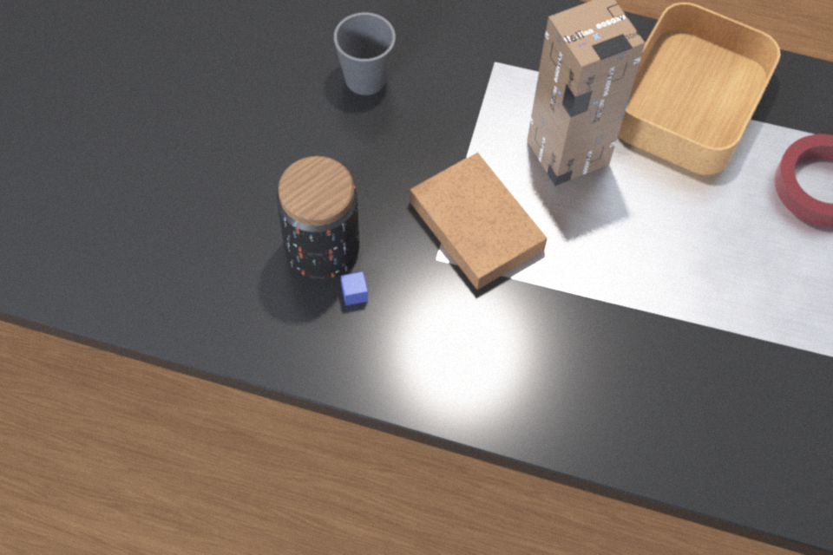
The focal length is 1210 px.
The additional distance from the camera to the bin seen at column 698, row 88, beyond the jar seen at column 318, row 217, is 0.8 feet.
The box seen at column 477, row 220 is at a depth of 4.3 feet.
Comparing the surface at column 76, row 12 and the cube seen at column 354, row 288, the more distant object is the surface at column 76, row 12.
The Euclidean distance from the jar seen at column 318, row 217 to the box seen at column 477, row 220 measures 0.7 feet.
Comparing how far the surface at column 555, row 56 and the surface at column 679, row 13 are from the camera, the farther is the surface at column 679, row 13.
